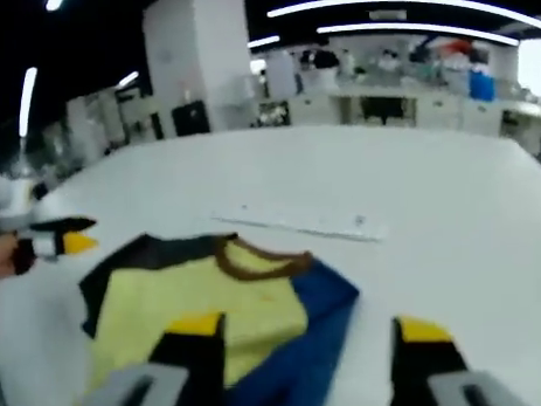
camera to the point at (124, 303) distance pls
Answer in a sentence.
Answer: From the lens, the point at (124, 303) is about 25.8 cm away.
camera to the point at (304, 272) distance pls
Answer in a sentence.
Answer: From the lens, the point at (304, 272) is about 27.1 cm away.
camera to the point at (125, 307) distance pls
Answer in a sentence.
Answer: From the lens, the point at (125, 307) is about 25.3 cm away.
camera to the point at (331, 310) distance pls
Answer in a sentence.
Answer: From the lens, the point at (331, 310) is about 21.6 cm away.
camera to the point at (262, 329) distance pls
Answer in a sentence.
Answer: From the lens, the point at (262, 329) is about 20.8 cm away.
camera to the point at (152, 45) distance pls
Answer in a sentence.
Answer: From the lens, the point at (152, 45) is about 244.7 cm away.
